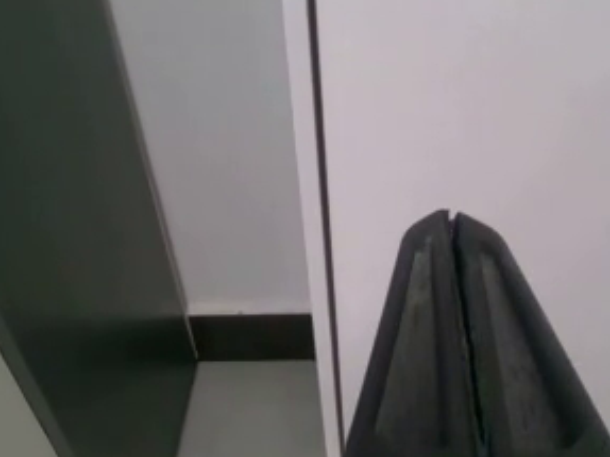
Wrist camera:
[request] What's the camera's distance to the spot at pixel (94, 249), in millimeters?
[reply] 525 millimeters
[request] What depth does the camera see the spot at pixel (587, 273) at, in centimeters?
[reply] 35.2 centimeters
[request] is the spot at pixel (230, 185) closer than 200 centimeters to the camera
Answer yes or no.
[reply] Yes
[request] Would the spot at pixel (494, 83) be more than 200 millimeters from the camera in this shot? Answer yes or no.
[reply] Yes
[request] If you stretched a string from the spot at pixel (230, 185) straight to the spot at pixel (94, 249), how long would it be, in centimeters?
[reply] 16.4 centimeters
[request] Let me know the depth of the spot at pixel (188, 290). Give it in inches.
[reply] 29.2 inches
